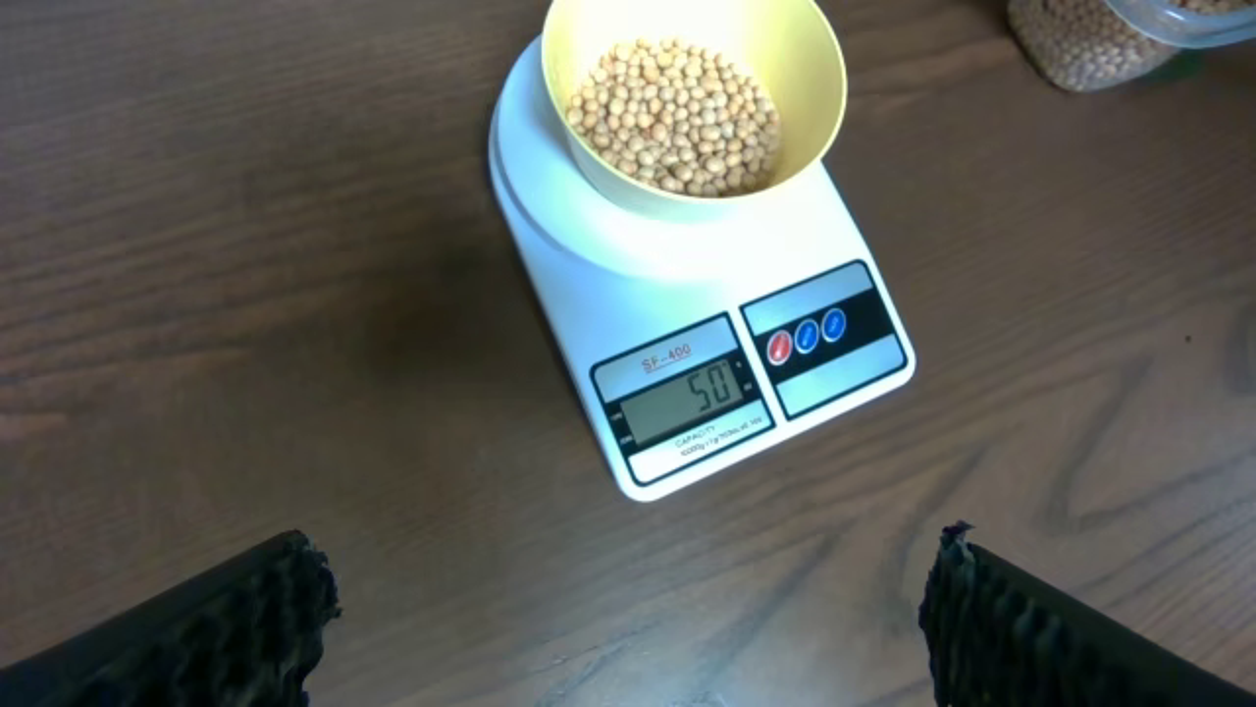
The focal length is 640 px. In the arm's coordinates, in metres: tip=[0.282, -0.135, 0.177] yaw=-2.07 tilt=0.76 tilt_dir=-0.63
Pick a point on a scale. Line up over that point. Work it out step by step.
Scale: pixel (727, 325)
Spot straight below the gripper: (575, 560)
Error right in the picture ≈ 0.061 m
Error up in the picture ≈ 0.099 m
Picture right, in the arm's axes = (cos(yaw), sin(yaw)) = (cos(-2.07), sin(-2.07)) = (-0.479, -0.878)
Picture up, in the arm's axes = (-sin(yaw), cos(yaw)) = (0.878, -0.479)
Move = error right · picture right + error up · picture up = 0.061 · (-0.479, -0.878) + 0.099 · (0.878, -0.479) = (0.058, -0.101) m
Goal = tip + move = (0.282, -0.135) + (0.058, -0.101) = (0.340, -0.236) m
Distance to move = √(0.058² + (-0.101)²) = 0.116 m
Lined up already (within 0.02 m)? 0.116 ≥ 0.02, so no
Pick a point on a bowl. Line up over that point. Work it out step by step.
Bowl: pixel (774, 36)
Spot straight below the gripper: (575, 560)
Error right in the picture ≈ 0.073 m
Error up in the picture ≈ 0.217 m
Picture right, in the arm's axes = (cos(yaw), sin(yaw)) = (cos(-2.07), sin(-2.07)) = (-0.479, -0.878)
Picture up, in the arm's axes = (-sin(yaw), cos(yaw)) = (0.878, -0.479)
Move = error right · picture right + error up · picture up = 0.073 · (-0.479, -0.878) + 0.217 · (0.878, -0.479) = (0.156, -0.168) m
Goal = tip + move = (0.282, -0.135) + (0.156, -0.168) = (0.438, -0.303) m
Distance to move = √(0.156² + (-0.168)²) = 0.229 m
Lined up already (within 0.02 m)? 0.229 ≥ 0.02, so no
